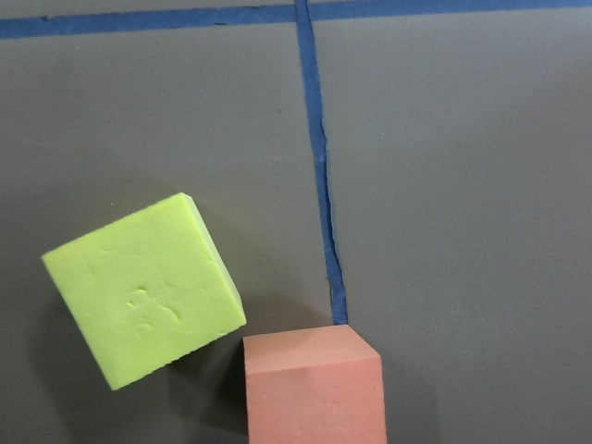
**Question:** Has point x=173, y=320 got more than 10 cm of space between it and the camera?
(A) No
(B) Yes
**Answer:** (B) Yes

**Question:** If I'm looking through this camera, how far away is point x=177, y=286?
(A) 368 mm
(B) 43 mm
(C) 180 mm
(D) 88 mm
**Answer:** (C) 180 mm

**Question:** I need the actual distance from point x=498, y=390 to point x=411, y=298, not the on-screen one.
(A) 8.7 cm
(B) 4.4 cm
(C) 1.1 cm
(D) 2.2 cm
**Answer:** (A) 8.7 cm

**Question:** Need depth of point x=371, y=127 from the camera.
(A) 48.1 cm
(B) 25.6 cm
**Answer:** (B) 25.6 cm

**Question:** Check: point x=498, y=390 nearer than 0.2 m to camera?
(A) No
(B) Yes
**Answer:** (A) No

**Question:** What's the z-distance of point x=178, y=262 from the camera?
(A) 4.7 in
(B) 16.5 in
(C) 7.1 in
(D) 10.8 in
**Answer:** (C) 7.1 in

